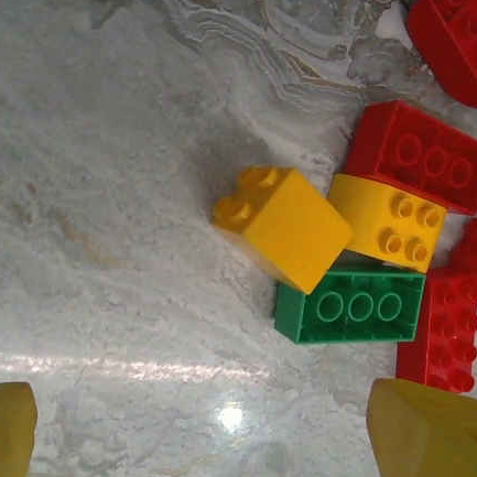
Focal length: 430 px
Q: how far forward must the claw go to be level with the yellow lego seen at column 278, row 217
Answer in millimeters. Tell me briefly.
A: Roughly 76 millimeters.
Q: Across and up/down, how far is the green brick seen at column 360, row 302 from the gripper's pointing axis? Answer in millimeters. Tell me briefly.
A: It's 71 millimeters right and 34 millimeters down.
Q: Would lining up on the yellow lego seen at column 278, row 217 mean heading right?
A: yes
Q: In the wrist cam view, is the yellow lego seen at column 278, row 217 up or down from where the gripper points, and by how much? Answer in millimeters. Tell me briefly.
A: 13 millimeters up relative to the gripper axis.
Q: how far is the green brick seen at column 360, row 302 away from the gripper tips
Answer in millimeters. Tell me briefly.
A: Estimated at 122 millimeters.
